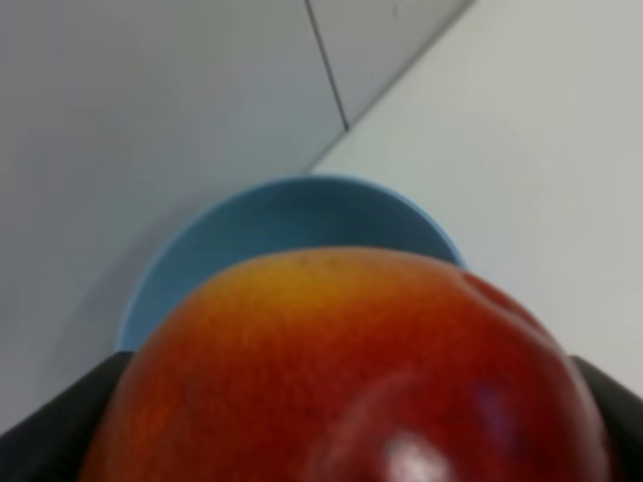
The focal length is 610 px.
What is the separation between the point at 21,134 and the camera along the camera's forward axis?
0.979 ft

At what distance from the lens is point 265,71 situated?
15.54 inches

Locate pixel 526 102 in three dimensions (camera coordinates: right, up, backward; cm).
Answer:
(16.2, 10.6, -48.4)

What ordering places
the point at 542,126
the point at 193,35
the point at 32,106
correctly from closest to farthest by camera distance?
the point at 32,106 < the point at 193,35 < the point at 542,126

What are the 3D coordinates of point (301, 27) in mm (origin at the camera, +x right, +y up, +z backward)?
(-12, 135, -395)

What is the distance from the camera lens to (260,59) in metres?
0.384

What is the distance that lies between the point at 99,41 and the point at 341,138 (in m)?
0.253

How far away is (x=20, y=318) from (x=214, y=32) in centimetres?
20.5

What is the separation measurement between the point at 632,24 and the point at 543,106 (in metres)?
0.109

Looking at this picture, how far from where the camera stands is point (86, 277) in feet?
1.280

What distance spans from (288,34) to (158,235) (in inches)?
6.22

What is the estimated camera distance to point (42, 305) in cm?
37.7

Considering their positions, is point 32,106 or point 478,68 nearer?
point 32,106

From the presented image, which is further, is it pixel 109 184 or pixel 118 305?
pixel 118 305

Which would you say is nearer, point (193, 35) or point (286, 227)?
point (193, 35)

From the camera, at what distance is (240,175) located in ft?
1.457

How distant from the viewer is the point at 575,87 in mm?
479

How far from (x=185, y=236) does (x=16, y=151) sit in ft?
0.347

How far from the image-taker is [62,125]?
12.27 inches

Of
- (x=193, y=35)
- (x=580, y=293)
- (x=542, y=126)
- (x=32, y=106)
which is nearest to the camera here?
(x=32, y=106)

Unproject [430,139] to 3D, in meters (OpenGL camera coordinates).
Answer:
(0.089, 0.079, -0.492)

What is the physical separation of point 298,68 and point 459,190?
149 millimetres

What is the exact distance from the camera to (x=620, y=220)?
1.352ft
